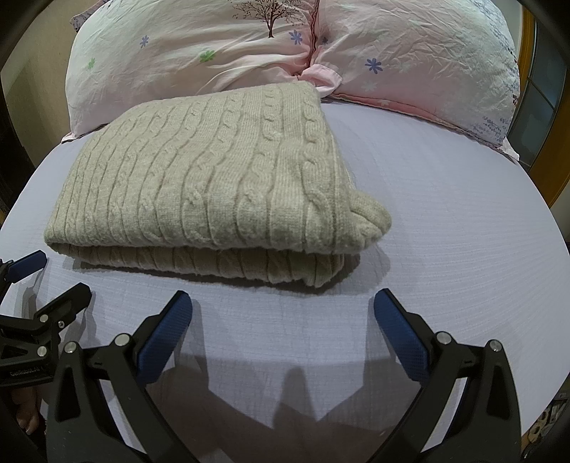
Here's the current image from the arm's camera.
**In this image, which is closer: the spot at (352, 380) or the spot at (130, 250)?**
spot at (352, 380)

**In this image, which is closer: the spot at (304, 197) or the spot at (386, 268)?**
spot at (304, 197)

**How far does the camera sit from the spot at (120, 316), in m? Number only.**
0.108

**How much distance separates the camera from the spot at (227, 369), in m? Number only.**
0.095

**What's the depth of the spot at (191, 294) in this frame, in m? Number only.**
0.119

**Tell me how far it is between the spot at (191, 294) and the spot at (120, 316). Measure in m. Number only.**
0.058

